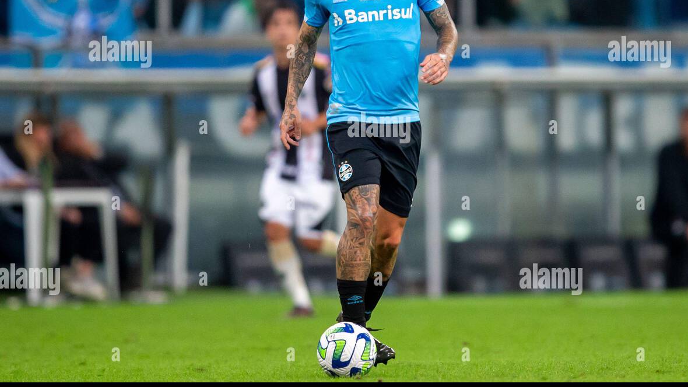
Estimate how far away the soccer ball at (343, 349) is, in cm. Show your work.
Opposite edges: (316, 349), (376, 349)
Physical size ≈ 31.7 cm
Size in pixels = 376 − 316 = 60 px
Focal length ≈ 1250 px
Distance from the camera = focal length × physical size ÷ size in pixels = 1250 × 31.7 ÷ 60 = 660.4 cm
